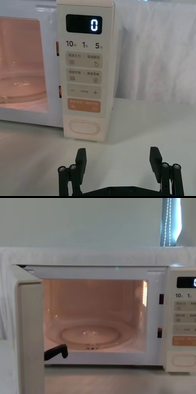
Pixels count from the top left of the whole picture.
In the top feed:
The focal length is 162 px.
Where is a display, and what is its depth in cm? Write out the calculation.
Position in the image: (95, 25)
Opposite edges: (66, 23), (101, 25)
Span in the image = sqrt((101 - 66)^2 + (25 - 23)^2) = 35 px
Actual span: about 5.1 cm
Depth = focal length * actual span / span in the image = 162 * 5.1 / 35 = 23.6 cm
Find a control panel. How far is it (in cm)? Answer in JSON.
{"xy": [84, 126], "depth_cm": 29.8}
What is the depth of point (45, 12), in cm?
22.7
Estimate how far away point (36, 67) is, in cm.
52.7
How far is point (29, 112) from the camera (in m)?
0.33
